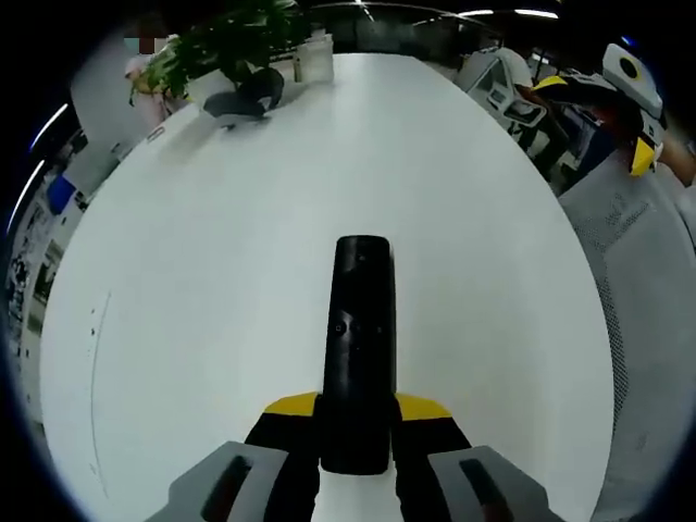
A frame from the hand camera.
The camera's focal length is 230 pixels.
- Which is the more faraway one, the point at (x=204, y=219) or the point at (x=543, y=263)? Tell me briefly.
- That would be the point at (x=204, y=219).
- does the point at (x=471, y=102) sit closer to the lens than the point at (x=251, y=207) does
Answer yes or no.
- No.
- How far into the scene is the point at (x=213, y=262), counting from the camera? Tell me briefly.
- I'd say 18.6 cm.
- Relative to the camera, is the point at (x=182, y=175) farther off than the point at (x=252, y=345)? Answer yes or no.
- Yes.
- Kindly provide the distance between the point at (x=543, y=263) and the point at (x=204, y=219). Tell me briefly.
- It comes to 37.1 cm.
